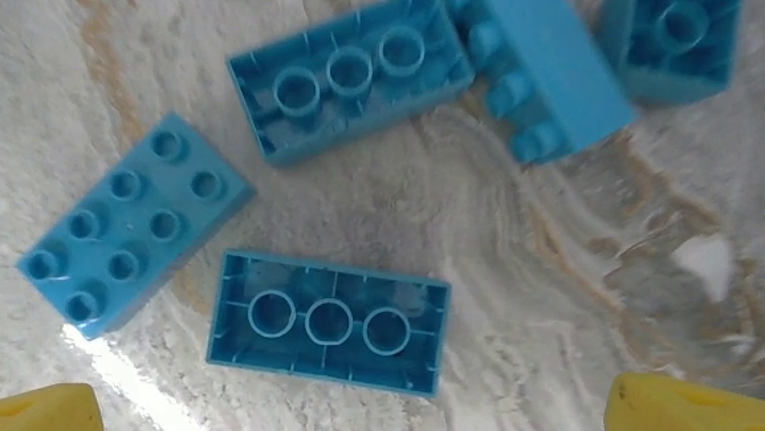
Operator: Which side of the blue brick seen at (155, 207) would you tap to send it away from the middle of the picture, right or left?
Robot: right
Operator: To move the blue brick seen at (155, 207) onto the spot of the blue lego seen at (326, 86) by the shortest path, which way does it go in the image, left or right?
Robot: right
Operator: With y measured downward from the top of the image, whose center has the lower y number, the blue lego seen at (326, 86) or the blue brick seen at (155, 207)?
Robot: the blue lego
